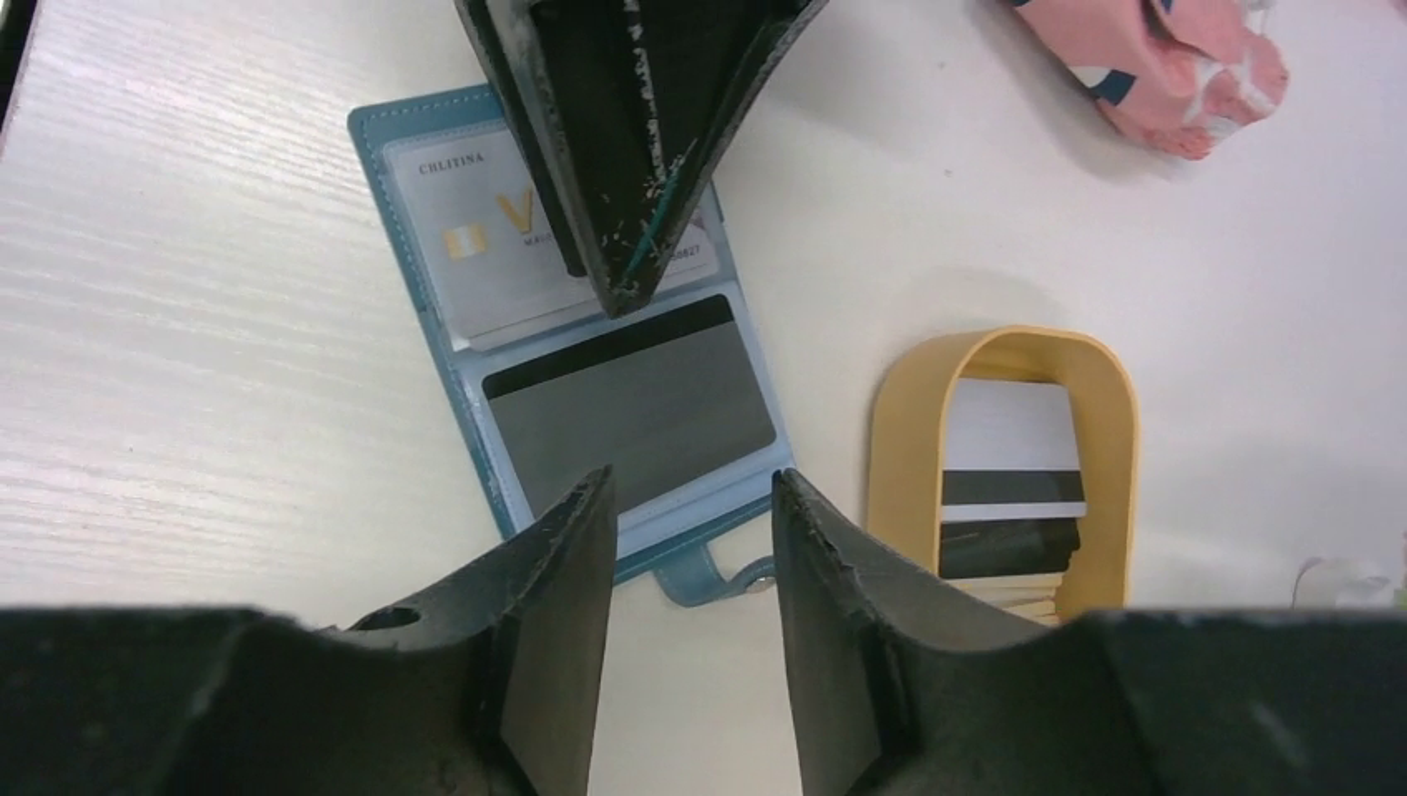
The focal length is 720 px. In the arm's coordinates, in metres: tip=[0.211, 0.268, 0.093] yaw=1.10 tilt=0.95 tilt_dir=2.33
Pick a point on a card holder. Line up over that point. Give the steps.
Card holder: pixel (583, 390)
Where the gripper would land: (587, 453)
Error right in the picture ≈ -0.001 m
Error up in the picture ≈ 0.018 m
Picture right, in the arm's axes = (cos(yaw), sin(yaw)) = (cos(1.10), sin(1.10)) = (0.454, 0.891)
Picture up, in the arm's axes = (-sin(yaw), cos(yaw)) = (-0.891, 0.454)
Move = error right * picture right + error up * picture up = -0.001 * (0.454, 0.891) + 0.018 * (-0.891, 0.454) = (-0.016, 0.007) m
Goal = tip + move = (0.211, 0.268) + (-0.016, 0.007) = (0.195, 0.275) m
Distance to move = sqrt((-0.016)^2 + 0.007^2) = 0.017 m
Lined up already (within 0.02 m)? 0.017 < 0.02, so yes
